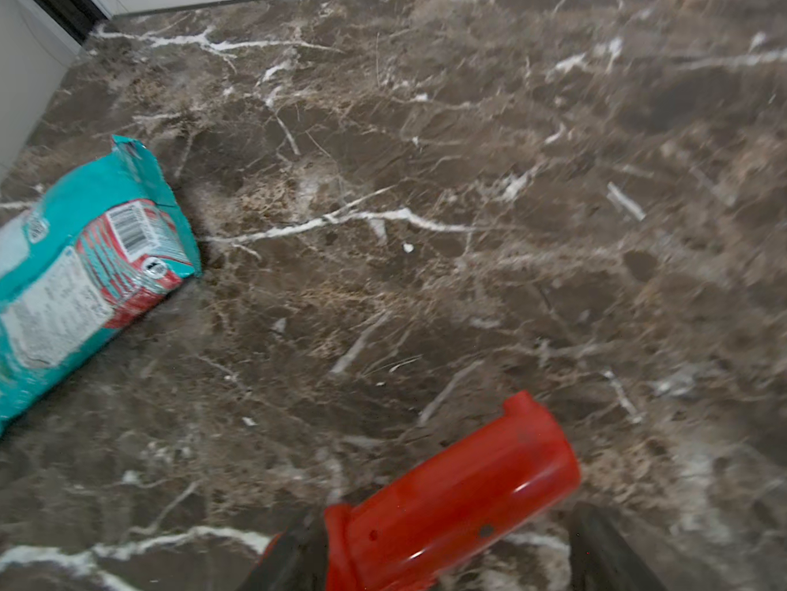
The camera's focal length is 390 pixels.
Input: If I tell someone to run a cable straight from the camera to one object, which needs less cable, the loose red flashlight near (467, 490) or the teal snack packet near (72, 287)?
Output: the loose red flashlight
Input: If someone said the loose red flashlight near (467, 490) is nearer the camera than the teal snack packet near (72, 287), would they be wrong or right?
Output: right
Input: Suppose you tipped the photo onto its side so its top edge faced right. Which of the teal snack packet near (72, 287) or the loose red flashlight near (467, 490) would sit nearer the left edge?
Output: the loose red flashlight
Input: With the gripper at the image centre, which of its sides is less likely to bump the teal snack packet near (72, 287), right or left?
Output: right
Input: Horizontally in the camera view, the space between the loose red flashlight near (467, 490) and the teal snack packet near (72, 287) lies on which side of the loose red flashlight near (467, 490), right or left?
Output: left
